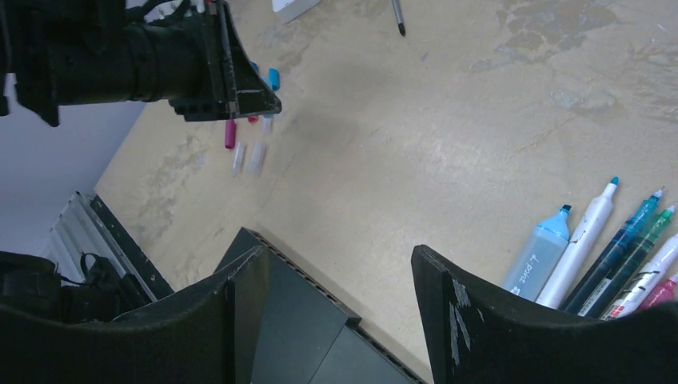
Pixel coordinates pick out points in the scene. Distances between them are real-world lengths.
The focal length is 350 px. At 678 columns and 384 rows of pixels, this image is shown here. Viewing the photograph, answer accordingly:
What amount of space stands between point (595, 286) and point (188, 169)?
0.479 m

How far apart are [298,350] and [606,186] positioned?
0.872 ft

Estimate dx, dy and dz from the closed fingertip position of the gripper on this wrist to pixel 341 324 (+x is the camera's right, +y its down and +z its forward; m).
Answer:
(-0.001, 0.076, 0.129)

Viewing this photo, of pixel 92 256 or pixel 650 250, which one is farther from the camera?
pixel 92 256

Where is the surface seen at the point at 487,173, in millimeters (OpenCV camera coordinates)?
(117, -20, 287)

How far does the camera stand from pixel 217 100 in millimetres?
294

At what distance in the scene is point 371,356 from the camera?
0.849 ft

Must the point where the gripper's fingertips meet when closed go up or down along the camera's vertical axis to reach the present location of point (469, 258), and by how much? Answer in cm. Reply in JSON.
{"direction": "down", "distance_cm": 2.2}

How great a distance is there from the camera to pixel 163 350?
0.198 ft

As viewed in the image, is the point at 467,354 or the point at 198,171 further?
the point at 198,171

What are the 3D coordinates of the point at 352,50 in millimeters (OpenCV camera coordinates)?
(9, -173, 411)

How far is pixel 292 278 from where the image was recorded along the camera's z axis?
31.5 cm

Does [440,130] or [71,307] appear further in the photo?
[71,307]

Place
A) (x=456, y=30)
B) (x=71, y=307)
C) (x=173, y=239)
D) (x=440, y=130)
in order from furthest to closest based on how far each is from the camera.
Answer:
1. (x=173, y=239)
2. (x=71, y=307)
3. (x=456, y=30)
4. (x=440, y=130)

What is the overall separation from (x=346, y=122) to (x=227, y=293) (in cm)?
30.6

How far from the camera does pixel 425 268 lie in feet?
0.410

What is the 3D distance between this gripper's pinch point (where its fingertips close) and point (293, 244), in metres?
0.218

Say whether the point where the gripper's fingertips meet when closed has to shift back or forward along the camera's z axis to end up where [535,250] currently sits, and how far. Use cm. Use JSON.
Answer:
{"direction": "forward", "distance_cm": 9.3}

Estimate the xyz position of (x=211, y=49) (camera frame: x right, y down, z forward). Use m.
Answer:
(-0.110, -0.121, 0.282)

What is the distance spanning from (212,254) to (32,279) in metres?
0.176

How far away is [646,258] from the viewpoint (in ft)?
0.715

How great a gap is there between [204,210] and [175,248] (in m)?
0.063

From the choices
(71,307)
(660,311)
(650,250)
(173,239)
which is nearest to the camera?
(660,311)

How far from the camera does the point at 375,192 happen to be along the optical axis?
1.091ft

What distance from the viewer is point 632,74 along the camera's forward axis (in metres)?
0.259

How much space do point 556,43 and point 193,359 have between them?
351mm

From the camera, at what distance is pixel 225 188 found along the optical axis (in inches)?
17.25
